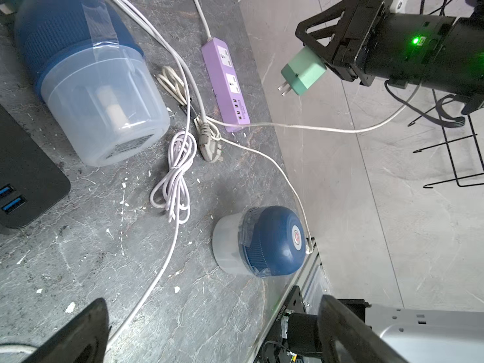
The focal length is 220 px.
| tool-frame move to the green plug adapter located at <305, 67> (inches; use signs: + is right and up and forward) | [5, 4, 10] |
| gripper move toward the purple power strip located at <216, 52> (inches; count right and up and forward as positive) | [0, 4, 16] |
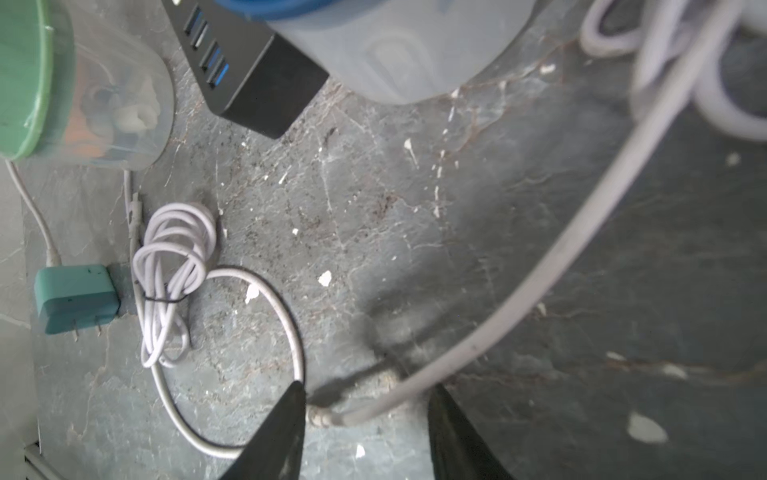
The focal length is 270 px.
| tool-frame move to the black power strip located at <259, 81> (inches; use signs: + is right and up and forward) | [-2, 4, 2] |
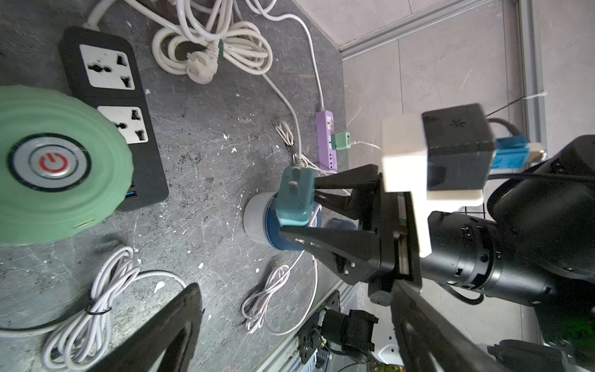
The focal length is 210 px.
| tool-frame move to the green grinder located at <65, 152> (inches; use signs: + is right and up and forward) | [-5, 2, 2] |
